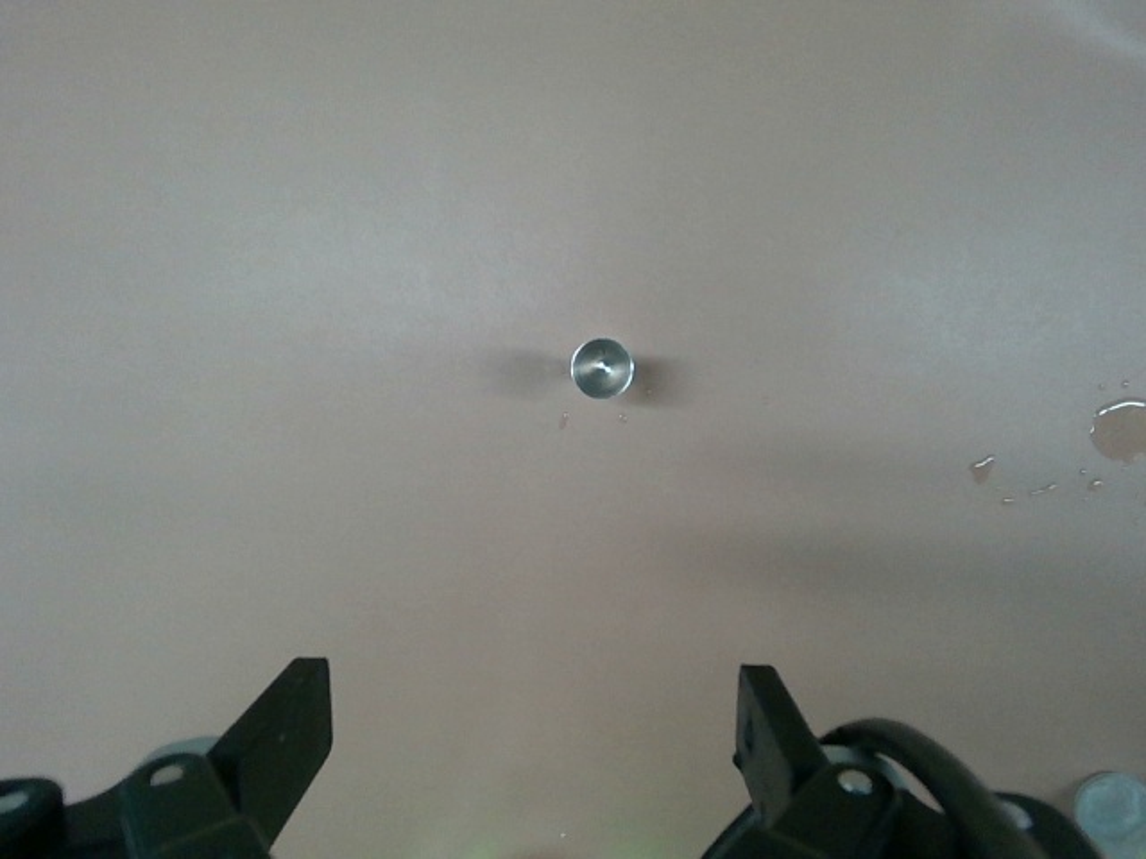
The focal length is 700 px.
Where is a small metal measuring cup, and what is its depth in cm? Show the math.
Position in the image: (600, 365)
Opposite edges: (576, 382), (632, 354)
Apparent size = √((632 - 576)² + (382 - 354)²) = 63 px
Actual size ≈ 5.8 cm
Depth = focal length · actual size / apparent size = 700 · 5.8 / 63 = 64.4 cm
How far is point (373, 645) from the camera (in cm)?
69.9
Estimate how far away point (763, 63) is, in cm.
61.1
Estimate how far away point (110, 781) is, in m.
0.732
